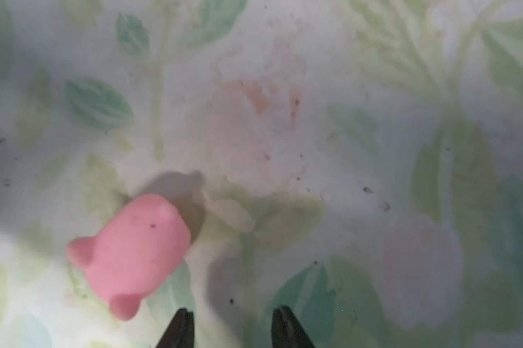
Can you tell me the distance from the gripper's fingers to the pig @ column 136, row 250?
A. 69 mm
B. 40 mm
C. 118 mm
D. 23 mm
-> B
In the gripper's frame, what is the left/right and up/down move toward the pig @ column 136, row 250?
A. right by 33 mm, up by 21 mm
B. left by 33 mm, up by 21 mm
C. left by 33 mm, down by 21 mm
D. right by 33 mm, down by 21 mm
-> B
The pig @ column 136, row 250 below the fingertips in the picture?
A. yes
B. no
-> B
